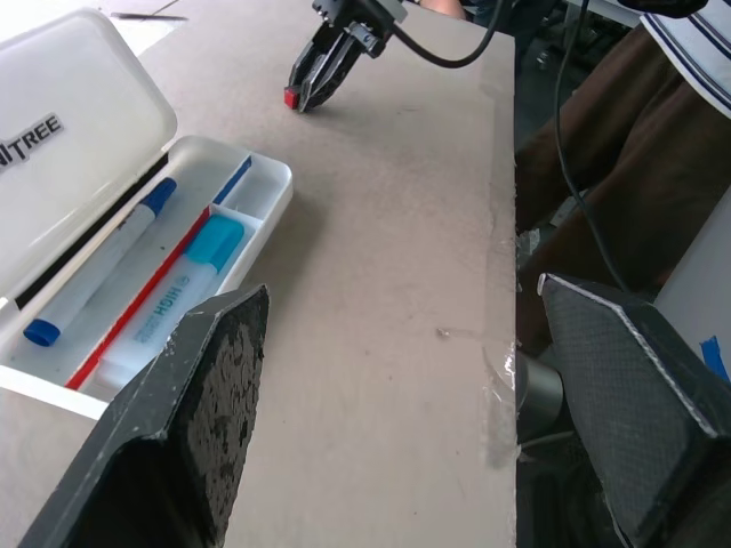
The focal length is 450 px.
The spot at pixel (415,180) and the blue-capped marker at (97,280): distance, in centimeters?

23 cm

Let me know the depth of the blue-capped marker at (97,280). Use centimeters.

23 cm

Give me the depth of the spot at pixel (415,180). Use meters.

0.36 m

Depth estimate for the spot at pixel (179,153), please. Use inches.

12 in

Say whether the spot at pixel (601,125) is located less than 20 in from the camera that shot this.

no

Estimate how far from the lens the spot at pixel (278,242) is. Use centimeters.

28 cm

